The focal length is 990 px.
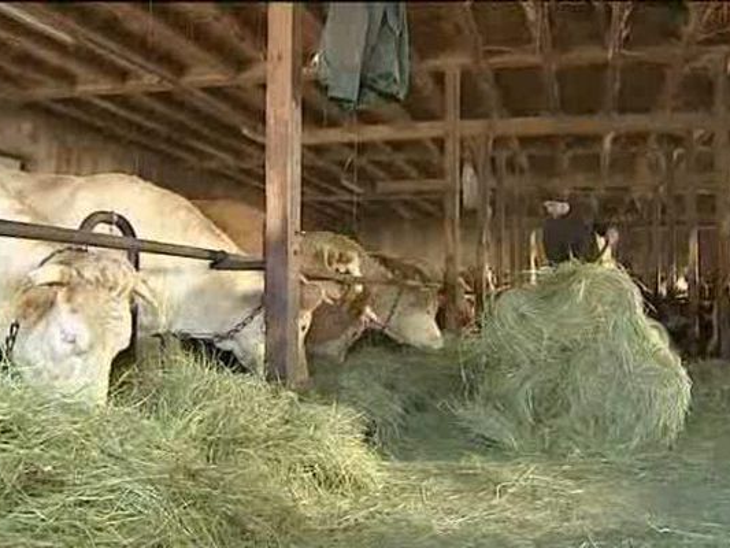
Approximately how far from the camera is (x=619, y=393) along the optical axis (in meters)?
4.12

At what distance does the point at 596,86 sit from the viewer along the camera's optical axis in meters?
8.05

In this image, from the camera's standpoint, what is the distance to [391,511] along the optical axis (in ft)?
9.05

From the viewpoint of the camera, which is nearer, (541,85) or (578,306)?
(578,306)

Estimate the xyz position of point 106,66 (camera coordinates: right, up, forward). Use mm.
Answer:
(-1898, 1521, 7250)

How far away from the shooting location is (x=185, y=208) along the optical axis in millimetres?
5270

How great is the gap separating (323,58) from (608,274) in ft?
9.70

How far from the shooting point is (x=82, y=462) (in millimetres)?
2305

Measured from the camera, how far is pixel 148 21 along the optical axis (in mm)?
1628

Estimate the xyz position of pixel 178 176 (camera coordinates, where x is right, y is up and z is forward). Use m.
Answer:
(-2.26, 1.19, 11.97)

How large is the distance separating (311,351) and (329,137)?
184 cm

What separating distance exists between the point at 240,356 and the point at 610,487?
6.99 feet

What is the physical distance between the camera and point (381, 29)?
1.44 m

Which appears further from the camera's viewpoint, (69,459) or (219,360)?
(219,360)

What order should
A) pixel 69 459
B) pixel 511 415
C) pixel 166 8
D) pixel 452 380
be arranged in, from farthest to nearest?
pixel 452 380, pixel 511 415, pixel 69 459, pixel 166 8

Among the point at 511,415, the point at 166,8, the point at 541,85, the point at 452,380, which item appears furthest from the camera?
the point at 541,85

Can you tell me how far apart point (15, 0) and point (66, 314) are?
7.29 ft

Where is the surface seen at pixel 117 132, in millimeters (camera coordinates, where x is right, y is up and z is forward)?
(-2497, 1428, 9960)

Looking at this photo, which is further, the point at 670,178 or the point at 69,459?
the point at 670,178

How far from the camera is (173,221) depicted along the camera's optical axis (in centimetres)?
518

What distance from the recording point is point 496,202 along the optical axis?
10.9 metres

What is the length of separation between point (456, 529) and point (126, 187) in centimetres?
329

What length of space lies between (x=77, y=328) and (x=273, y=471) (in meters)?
0.83
